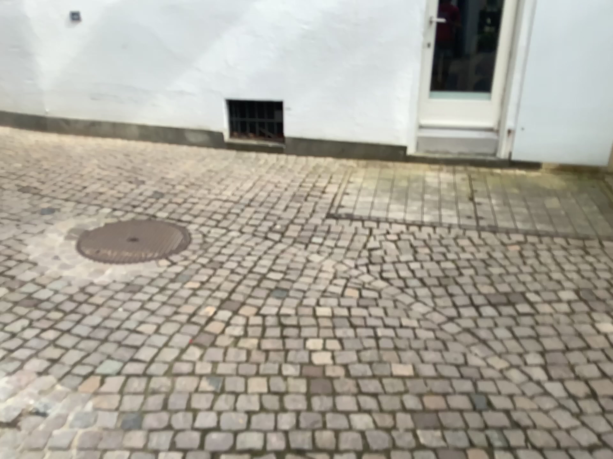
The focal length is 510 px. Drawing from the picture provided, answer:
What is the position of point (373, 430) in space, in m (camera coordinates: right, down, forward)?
(0.27, 0.75, 1.90)

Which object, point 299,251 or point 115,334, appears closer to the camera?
point 115,334

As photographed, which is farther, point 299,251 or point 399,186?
point 399,186

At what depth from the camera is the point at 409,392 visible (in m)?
2.10

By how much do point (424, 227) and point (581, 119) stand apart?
1.82m

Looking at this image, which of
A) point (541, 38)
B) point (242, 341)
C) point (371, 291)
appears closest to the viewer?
point (242, 341)

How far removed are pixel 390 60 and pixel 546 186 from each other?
172cm

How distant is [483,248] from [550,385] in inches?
49.7

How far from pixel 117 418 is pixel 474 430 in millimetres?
1350

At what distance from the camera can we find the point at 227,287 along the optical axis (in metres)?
2.85

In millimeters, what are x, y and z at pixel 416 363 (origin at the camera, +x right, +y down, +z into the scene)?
(519, 602, 2275)

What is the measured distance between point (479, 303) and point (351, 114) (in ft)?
8.40

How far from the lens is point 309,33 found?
15.0ft

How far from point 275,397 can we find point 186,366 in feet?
1.40

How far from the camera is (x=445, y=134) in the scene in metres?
4.68

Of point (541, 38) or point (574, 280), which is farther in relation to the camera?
point (541, 38)

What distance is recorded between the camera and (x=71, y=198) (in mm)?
4020

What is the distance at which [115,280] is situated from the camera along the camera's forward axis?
288cm

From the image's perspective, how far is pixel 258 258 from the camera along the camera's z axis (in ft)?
10.5

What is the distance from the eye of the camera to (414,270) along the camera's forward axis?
3086 mm

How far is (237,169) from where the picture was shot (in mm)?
4637

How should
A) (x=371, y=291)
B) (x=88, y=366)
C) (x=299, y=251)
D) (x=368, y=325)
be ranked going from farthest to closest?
(x=299, y=251) > (x=371, y=291) > (x=368, y=325) > (x=88, y=366)

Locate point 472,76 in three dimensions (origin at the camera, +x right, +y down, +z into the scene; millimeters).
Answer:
(1576, -1420, 4680)
